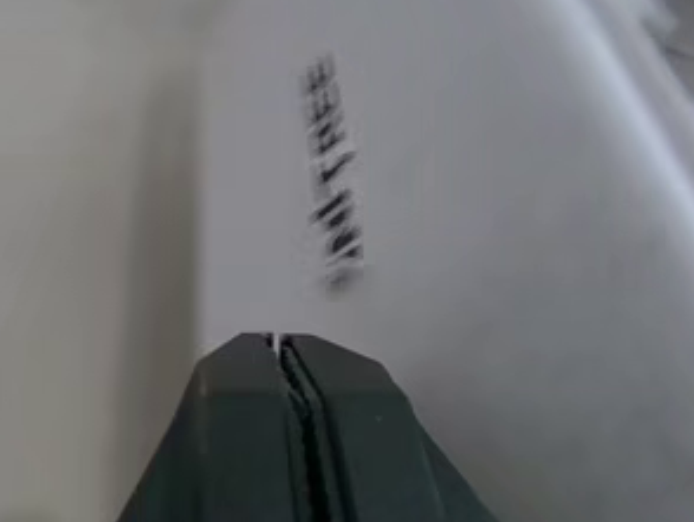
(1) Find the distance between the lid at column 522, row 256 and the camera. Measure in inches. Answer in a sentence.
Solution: In camera coordinates, the lid at column 522, row 256 has a depth of 4.0 inches.
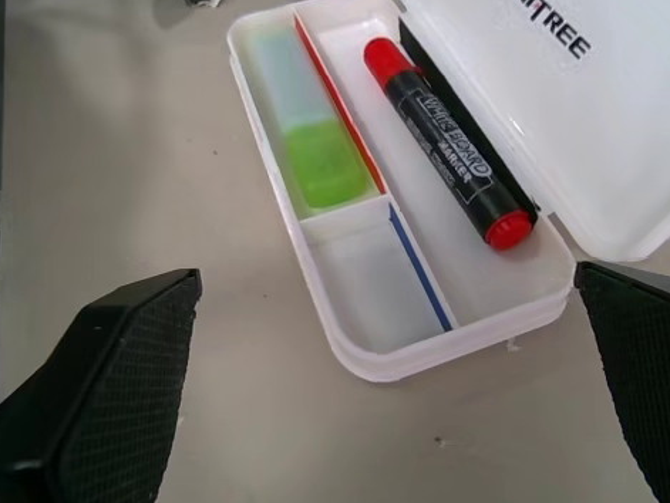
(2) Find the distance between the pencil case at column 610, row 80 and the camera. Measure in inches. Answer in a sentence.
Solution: In camera coordinates, the pencil case at column 610, row 80 has a depth of 6.8 inches.
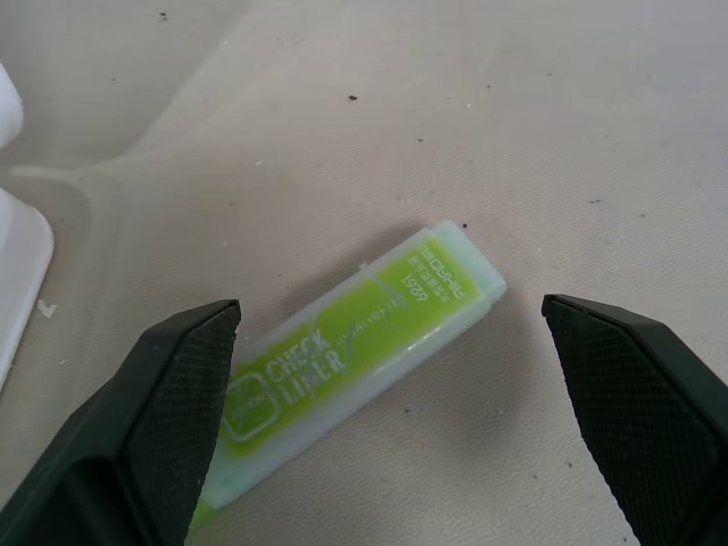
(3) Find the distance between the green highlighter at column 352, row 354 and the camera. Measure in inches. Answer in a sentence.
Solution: In camera coordinates, the green highlighter at column 352, row 354 has a depth of 3.7 inches.
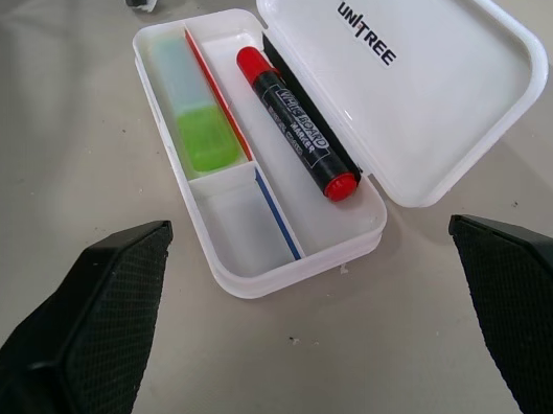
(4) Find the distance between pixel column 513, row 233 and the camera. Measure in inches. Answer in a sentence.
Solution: In camera coordinates, pixel column 513, row 233 has a depth of 3.2 inches.
